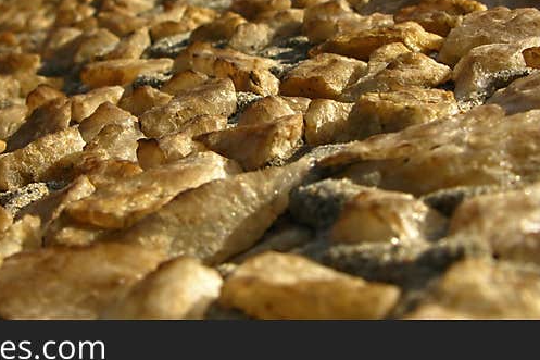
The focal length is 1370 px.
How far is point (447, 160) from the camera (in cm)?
24.3
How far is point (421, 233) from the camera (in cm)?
22.8
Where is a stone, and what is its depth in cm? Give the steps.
Position in the image: (218, 214)
Edge pixels: (116, 240), (312, 164)
Apparent span = sqrt((312 - 116)^2 + (240 - 164)^2) = 210 px
Physical span: about 3.8 cm
Distance = focal length * physical span / apparent span = 1370 * 3.8 / 210 = 24.8 cm
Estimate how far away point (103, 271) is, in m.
0.234
